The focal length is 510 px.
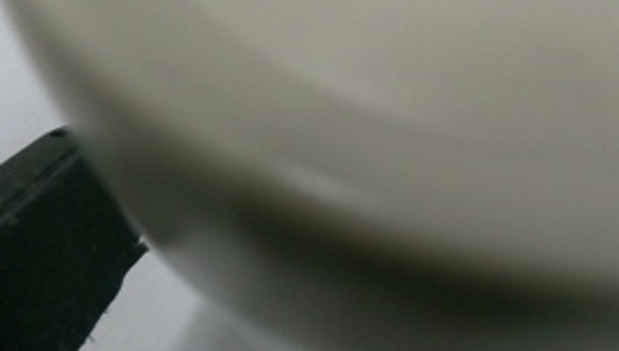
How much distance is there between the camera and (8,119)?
0.16m

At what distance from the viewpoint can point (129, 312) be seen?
0.13 meters

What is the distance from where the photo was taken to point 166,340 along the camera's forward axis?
0.13 metres

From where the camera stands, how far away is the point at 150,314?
13.1 centimetres

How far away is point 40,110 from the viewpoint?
16.0 cm

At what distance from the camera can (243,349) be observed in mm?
126

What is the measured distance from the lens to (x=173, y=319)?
5.14 inches

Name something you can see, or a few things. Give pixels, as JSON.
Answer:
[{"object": "cream lid", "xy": [475, 98]}]
